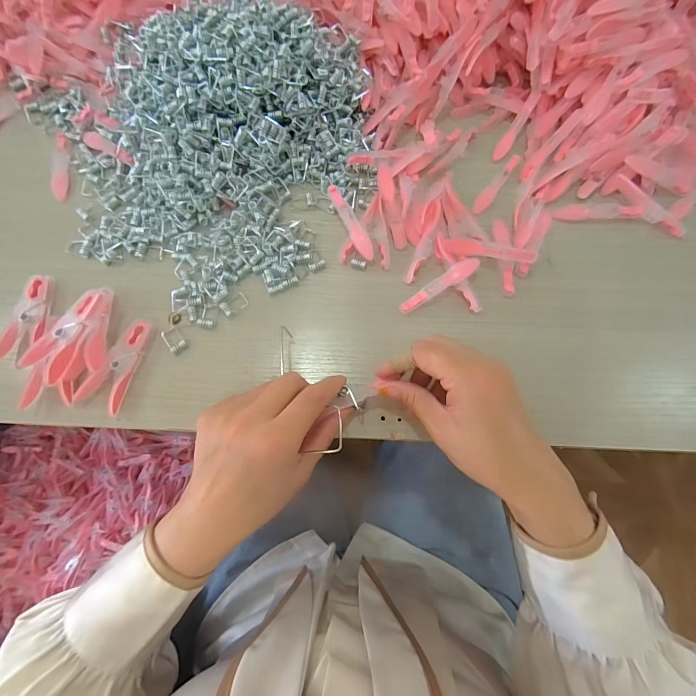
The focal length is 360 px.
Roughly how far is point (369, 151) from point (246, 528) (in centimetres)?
33.5

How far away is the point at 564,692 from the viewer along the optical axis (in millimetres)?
242

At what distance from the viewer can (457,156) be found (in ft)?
1.193

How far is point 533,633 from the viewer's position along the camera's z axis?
0.879 feet

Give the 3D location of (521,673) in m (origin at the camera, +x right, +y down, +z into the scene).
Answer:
(0.129, 0.241, 0.268)

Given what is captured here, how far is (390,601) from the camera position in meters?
0.289

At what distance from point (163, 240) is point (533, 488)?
0.355 m

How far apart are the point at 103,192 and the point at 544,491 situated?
0.445 m

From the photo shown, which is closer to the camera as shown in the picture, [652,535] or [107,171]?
[107,171]

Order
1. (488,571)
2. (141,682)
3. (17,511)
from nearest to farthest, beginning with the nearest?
(141,682) < (488,571) < (17,511)

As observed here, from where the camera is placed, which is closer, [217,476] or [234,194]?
[217,476]

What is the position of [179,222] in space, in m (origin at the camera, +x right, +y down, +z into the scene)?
(-0.155, -0.115, 0.333)

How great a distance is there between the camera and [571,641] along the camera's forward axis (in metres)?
0.243

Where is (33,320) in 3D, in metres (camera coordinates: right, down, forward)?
(-0.263, -0.023, 0.302)

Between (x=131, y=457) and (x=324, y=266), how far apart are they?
63.2cm

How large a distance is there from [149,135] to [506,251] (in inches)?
13.37

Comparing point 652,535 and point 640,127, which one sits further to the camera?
point 652,535

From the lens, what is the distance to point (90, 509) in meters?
0.671

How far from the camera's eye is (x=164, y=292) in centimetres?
31.8

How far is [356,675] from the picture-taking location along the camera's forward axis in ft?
0.650

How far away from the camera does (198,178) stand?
0.331 m

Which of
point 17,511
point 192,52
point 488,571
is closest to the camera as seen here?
point 192,52

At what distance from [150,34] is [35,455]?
2.660 ft
